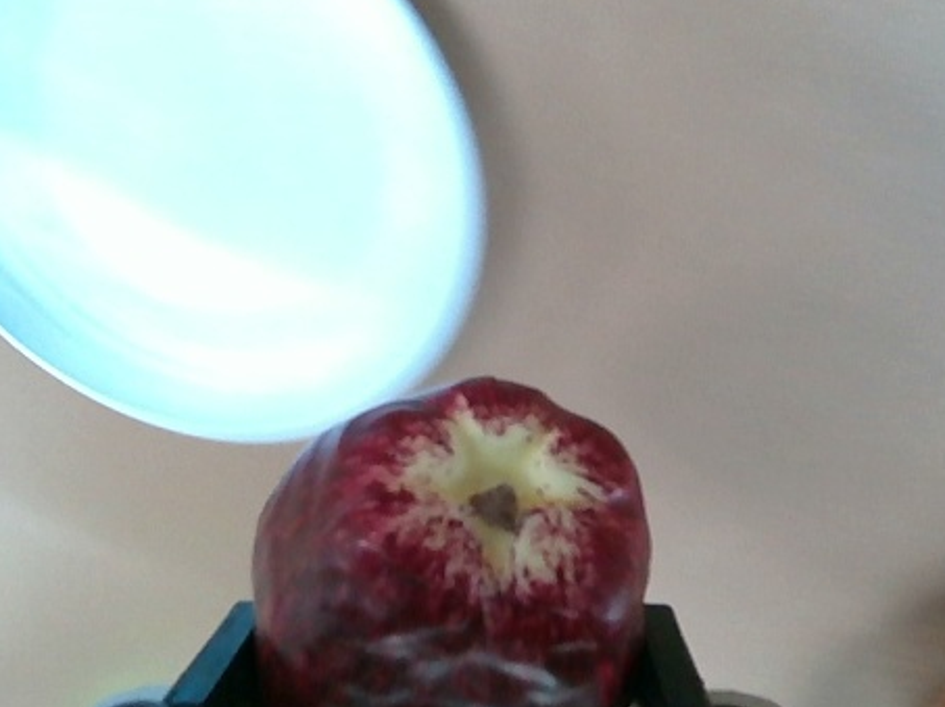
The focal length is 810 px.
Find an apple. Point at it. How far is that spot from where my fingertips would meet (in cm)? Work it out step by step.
Where the fingertips would meet: pixel (452, 667), depth: about 16.4 cm
Apple: pixel (451, 562), depth: about 10.7 cm
Forward = object depth - fingertip depth = 10.7 - 16.4 = -5.7 cm
Right of the fingertips: about 0.4 cm
Down from the fingertips: about -3.6 cm
Total distance = sqrt(forward^2 + right^2 + down^2) = sqrt((-5.7)^2 + 0.4^2 + (-3.6)^2) = 6.8 cm
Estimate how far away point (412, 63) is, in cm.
23.3
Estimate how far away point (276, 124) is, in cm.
25.6
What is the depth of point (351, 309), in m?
0.287
